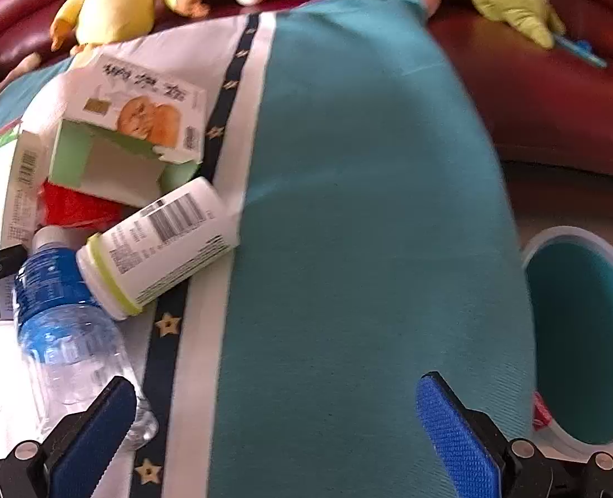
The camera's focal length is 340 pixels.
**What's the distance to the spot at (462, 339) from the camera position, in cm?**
17.6 cm

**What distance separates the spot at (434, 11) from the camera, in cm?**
61.3 cm

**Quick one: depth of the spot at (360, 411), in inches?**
6.3 in

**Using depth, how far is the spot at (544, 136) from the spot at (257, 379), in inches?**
24.6 in

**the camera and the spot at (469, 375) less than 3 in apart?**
No

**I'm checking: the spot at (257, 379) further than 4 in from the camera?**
Yes

